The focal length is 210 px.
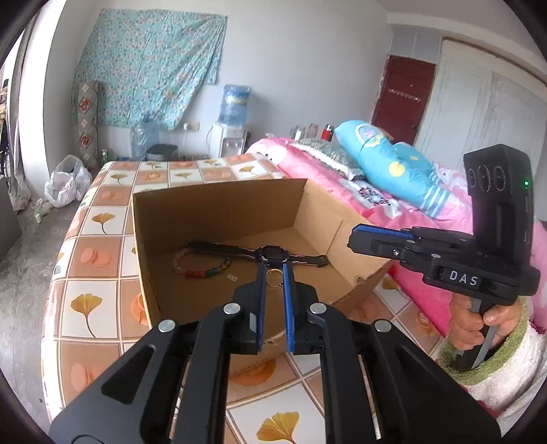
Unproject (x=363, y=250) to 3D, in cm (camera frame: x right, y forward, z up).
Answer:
(6.4, 14.1, -2.4)

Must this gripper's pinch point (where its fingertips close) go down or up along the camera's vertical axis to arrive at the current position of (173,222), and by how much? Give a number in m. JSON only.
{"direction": "up", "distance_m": 0.028}

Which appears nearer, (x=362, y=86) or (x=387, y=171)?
(x=387, y=171)

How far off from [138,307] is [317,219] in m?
0.32

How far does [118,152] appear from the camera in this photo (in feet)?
4.79

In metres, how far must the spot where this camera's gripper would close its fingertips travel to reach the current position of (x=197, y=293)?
0.17

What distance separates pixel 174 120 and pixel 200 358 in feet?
6.46

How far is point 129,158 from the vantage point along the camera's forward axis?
60.40 inches

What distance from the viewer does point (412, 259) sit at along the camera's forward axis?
0.11m

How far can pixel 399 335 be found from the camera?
5.5 centimetres

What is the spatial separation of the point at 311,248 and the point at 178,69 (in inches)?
73.32

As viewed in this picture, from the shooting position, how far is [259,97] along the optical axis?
6.068 ft

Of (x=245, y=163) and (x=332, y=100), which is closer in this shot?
(x=245, y=163)

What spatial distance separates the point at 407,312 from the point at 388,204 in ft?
1.31

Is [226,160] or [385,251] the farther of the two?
[226,160]

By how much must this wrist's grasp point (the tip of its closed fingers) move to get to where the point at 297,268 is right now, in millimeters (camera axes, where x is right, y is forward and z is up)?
(36, 204, -50)

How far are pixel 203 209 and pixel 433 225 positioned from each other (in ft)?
2.17

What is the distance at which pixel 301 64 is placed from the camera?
1802 millimetres

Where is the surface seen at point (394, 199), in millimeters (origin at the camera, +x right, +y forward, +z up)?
(413, 643, 60)

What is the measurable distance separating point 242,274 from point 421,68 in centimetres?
333.1

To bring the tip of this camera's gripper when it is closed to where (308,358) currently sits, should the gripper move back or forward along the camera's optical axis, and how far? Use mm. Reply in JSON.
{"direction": "forward", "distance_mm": 81}

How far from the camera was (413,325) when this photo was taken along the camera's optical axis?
0.849 ft

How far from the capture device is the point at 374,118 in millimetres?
2657

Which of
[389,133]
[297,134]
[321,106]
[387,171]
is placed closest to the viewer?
[387,171]

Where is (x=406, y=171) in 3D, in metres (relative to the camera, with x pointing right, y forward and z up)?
(0.444, 0.599, 0.154)

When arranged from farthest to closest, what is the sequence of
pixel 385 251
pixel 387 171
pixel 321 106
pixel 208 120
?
1. pixel 321 106
2. pixel 208 120
3. pixel 387 171
4. pixel 385 251

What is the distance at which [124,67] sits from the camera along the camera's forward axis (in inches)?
41.56
